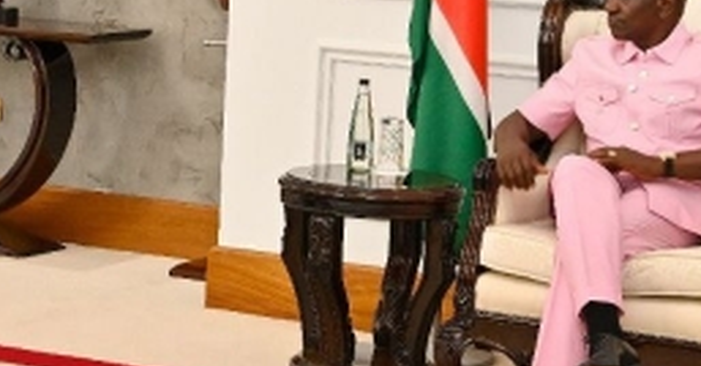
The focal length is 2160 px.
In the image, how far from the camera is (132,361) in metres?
5.72

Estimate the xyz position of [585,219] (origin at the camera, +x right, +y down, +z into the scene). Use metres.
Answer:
(0.52, 0.08, 4.87)

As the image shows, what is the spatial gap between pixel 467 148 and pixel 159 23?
1936 millimetres

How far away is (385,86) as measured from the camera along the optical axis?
6.26 metres

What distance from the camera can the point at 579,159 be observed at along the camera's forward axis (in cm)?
497

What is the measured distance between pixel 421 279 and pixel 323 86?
1.11m

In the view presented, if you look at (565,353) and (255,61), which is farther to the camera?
(255,61)

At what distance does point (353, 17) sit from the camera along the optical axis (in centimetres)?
628

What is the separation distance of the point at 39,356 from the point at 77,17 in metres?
2.04

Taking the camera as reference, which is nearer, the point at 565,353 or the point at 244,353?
the point at 565,353

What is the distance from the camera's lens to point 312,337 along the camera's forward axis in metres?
5.38

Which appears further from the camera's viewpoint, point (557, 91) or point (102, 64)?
point (102, 64)

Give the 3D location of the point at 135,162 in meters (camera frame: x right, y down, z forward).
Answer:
(-0.74, -0.07, 7.42)

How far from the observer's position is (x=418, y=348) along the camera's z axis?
5386mm

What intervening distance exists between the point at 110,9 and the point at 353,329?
2.07 m

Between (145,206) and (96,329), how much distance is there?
4.32 feet

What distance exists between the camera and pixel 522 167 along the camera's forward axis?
513cm

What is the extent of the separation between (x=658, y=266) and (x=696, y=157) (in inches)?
10.7

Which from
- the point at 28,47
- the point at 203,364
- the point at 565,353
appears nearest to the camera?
the point at 565,353

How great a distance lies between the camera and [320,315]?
535 centimetres

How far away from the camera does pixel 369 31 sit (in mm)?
6262

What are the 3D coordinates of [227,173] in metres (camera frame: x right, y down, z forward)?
(-0.37, -0.03, 6.53)

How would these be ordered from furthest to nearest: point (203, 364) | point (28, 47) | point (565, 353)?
point (28, 47)
point (203, 364)
point (565, 353)
